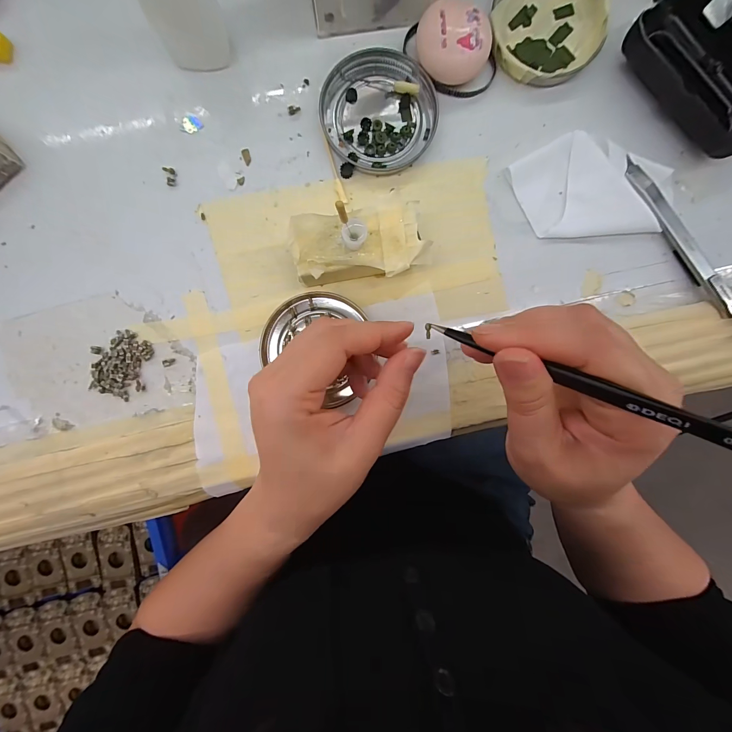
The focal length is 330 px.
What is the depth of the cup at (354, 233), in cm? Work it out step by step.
Edge pixels: (355, 219), (355, 251)
Real size: about 1.9 cm
Apparent size = 251 - 219 = 32 px
Depth = focal length * real size / apparent size = 330 * 1.9 / 32 = 19.6 cm
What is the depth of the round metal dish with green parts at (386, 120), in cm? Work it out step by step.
Edge pixels: (378, 47), (378, 174)
Real size: about 8.8 cm
Apparent size = 174 - 47 = 127 px
Depth = focal length * real size / apparent size = 330 * 8.8 / 127 = 22.9 cm
